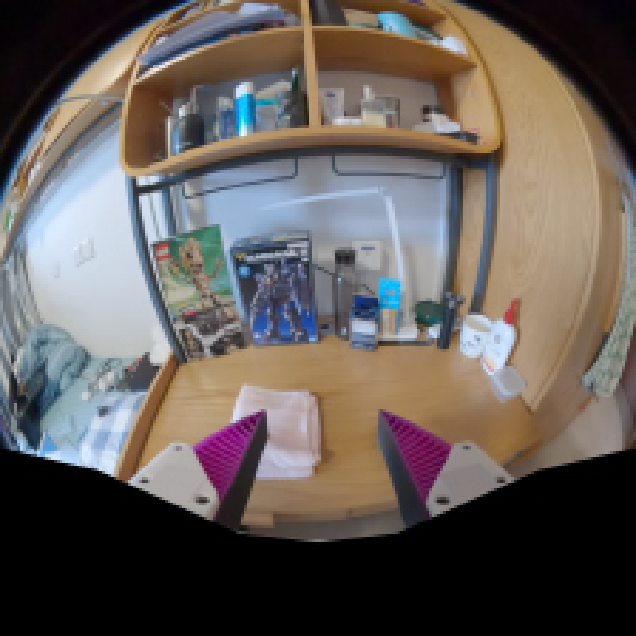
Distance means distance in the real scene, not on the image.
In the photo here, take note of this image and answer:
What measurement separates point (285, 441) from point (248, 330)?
16.27 inches

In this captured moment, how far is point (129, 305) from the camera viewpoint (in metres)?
0.80

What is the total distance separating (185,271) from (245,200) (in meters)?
0.28

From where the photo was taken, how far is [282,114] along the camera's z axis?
350mm

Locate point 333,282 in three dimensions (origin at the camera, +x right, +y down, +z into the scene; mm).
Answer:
(41, -94, 667)

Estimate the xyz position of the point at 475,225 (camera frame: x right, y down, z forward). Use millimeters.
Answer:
(469, -273, 596)

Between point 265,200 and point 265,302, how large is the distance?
31.2 cm

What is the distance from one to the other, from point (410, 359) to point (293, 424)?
36.1 cm

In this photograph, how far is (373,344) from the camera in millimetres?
665

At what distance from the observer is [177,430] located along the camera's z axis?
0.47 metres

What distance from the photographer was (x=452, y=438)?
0.41 metres

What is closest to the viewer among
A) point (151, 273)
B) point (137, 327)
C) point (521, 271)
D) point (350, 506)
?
point (350, 506)

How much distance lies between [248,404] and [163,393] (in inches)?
11.76

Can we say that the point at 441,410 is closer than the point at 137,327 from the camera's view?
Yes

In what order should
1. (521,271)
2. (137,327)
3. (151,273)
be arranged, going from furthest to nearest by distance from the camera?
(137,327)
(151,273)
(521,271)

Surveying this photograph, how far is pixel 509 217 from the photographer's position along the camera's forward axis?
436 mm

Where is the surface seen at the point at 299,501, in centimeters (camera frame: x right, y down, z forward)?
(-3.3, 31.9, 34.1)

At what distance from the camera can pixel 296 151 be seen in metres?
0.48

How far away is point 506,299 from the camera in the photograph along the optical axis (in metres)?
0.51

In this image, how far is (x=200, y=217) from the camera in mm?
680

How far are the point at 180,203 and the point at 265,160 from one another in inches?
13.85

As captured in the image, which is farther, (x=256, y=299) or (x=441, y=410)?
(x=256, y=299)
